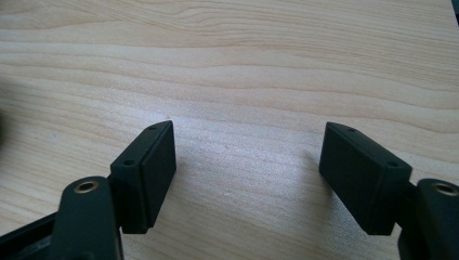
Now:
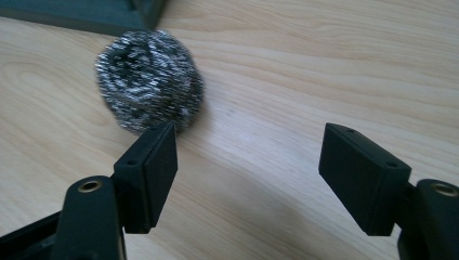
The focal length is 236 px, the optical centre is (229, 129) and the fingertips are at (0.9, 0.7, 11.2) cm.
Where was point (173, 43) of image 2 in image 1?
out of view
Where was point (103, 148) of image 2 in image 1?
out of view
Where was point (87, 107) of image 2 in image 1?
out of view
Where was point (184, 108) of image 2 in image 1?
out of view
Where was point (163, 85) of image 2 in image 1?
out of view
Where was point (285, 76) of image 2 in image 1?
[133, 77]
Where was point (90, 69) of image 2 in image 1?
out of view
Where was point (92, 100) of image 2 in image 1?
out of view
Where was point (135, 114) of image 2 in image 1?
out of view
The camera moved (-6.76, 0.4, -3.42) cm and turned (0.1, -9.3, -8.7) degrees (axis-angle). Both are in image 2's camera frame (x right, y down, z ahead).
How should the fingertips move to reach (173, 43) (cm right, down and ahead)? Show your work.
In image 1: out of view, so can't triangulate
Depth by eye ≈ 13.2 cm
Right of the camera = (x − centre x) × depth ÷ focal length = (173 − 229) × 13.2 ÷ 236 = -3.1 cm
Down from the camera = (y − centre y) × depth ÷ focal length = (43 − 129) × 13.2 ÷ 236 = -4.8 cm
Offset = (right, down, depth) − fingertips = (-3.1, -4.8, 13.2) − (0.9, 0.7, 11.2) = (-4.0, -5.5, 2.0) cm
Between the fingers? no
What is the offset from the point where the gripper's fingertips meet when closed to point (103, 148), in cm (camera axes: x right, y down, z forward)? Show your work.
In image 1: out of view, so can't triangulate
Depth by eye ≈ 15.5 cm
Right of the camera = (x − centre x) × depth ÷ focal length = (103 − 229) × 15.5 ÷ 236 = -8.3 cm
Down from the camera = (y − centre y) × depth ÷ focal length = (148 − 129) × 15.5 ÷ 236 = 1.2 cm
Offset = (right, down, depth) − fingertips = (-8.3, 1.2, 15.5) − (0.9, 0.7, 11.2) = (-9.2, 0.5, 4.3) cm
Between the fingers? no
